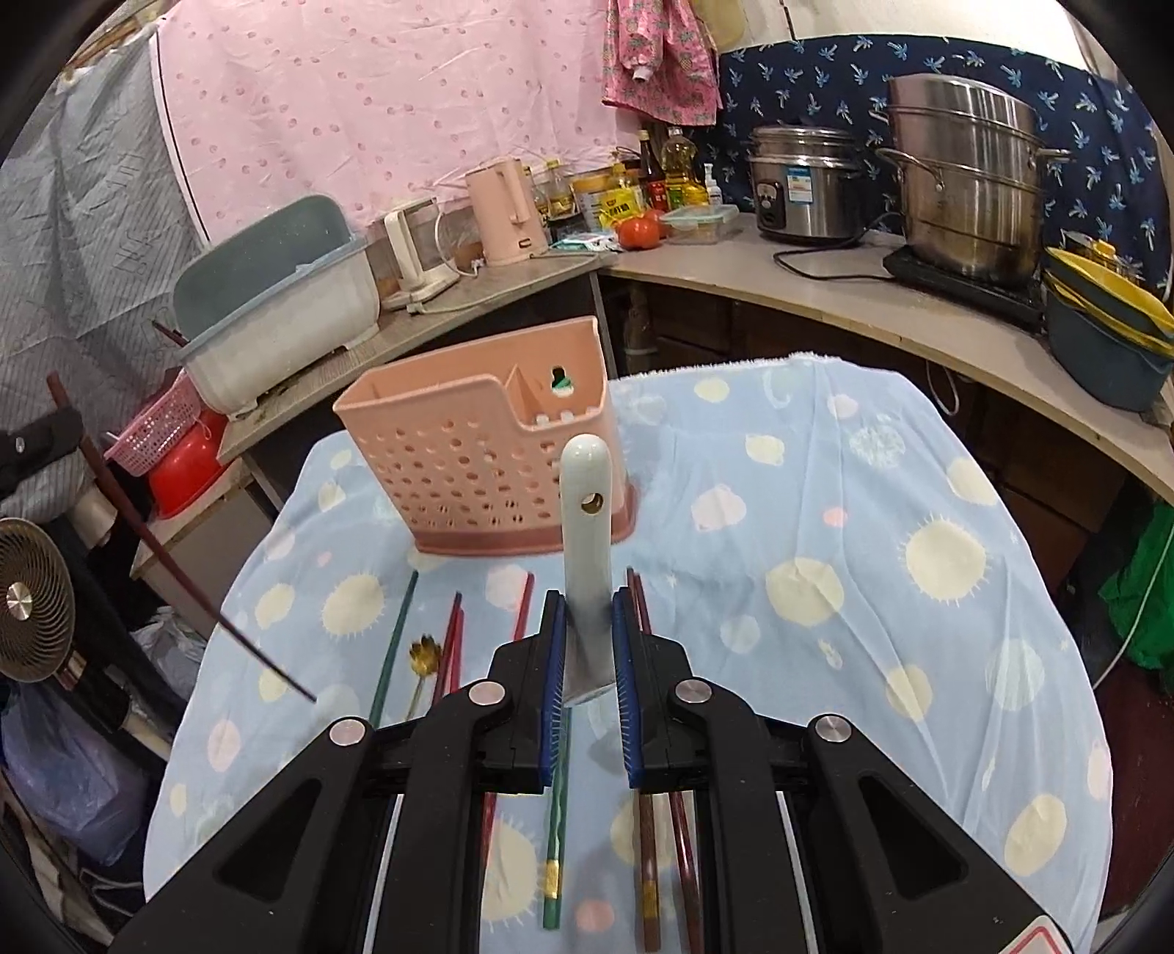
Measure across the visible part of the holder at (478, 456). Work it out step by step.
Physical size ≈ 16.2 cm
Edges: (460, 344), (509, 555)
Apparent size = √((509 - 460)² + (555 - 344)²) = 217 px
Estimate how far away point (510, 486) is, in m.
0.30
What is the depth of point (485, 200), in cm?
83.8
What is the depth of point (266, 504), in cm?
67.6
